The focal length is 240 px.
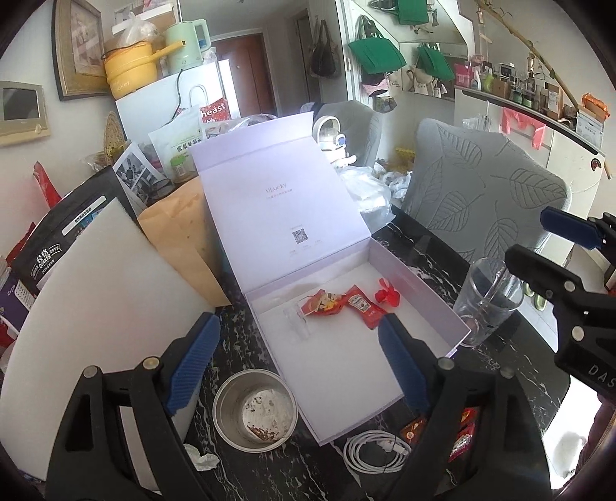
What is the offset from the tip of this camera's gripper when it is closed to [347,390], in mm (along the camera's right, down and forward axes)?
(59, 144, 123)

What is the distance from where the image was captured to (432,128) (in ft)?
1.58

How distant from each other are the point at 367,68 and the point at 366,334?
1.90 m

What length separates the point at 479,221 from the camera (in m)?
0.43

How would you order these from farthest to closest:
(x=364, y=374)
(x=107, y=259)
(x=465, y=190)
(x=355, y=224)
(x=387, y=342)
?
(x=465, y=190) → (x=355, y=224) → (x=364, y=374) → (x=107, y=259) → (x=387, y=342)

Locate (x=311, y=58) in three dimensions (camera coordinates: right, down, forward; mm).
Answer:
(112, -1859, 1779)

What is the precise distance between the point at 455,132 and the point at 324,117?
34.4 cm

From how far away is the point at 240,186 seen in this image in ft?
1.21

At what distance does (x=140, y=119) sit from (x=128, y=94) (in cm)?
13.4

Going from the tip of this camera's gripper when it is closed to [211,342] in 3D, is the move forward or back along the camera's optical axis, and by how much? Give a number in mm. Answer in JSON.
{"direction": "back", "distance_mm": 35}

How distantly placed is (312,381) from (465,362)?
217mm

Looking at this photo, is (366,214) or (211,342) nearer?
(211,342)

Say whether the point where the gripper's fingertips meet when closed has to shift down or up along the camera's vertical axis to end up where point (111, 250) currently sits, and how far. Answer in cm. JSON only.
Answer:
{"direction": "up", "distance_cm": 3.2}

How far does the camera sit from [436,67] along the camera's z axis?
148.0cm

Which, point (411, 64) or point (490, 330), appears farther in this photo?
point (411, 64)

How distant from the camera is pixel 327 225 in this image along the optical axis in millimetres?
369

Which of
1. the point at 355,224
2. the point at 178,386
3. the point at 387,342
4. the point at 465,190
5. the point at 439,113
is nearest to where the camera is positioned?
the point at 178,386

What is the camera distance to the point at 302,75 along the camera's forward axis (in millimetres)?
2548

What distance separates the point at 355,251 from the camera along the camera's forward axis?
1.245 ft

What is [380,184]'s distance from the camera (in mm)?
430

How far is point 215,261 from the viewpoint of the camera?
40.5 cm

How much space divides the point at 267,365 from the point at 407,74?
8.471 ft

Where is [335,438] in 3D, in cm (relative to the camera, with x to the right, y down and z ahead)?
(4.0, 21.4, 20.0)

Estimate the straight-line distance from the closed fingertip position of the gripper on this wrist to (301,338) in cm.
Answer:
21.0

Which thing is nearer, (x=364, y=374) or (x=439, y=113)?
(x=364, y=374)

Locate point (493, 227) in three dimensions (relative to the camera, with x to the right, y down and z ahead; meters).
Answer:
(0.442, -0.046, 0.403)

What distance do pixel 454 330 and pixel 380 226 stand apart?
0.25 metres
